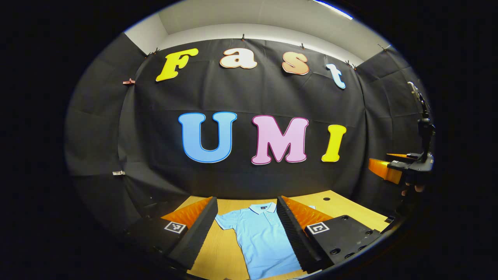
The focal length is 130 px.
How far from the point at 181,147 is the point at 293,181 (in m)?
0.741

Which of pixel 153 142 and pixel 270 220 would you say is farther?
pixel 153 142

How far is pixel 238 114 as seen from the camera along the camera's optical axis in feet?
2.217

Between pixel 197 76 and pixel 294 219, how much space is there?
84.5 centimetres

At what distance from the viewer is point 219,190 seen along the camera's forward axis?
0.753 metres

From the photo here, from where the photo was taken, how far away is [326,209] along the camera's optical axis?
565mm

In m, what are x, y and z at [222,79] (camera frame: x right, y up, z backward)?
(-0.175, 0.427, -0.645)

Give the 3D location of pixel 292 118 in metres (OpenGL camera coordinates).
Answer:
(0.242, 0.167, -0.707)

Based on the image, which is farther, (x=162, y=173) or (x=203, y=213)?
(x=162, y=173)

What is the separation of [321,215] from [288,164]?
67.6cm

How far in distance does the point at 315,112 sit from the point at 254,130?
419 millimetres

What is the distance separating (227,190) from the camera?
2.484 ft

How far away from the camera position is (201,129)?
25.69 inches

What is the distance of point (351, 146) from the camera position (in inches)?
29.67

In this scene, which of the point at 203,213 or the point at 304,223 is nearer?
the point at 304,223

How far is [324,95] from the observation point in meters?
0.704

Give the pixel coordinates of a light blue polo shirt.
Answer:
(262, 241)

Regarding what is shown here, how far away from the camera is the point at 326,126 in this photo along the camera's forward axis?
72.7 centimetres
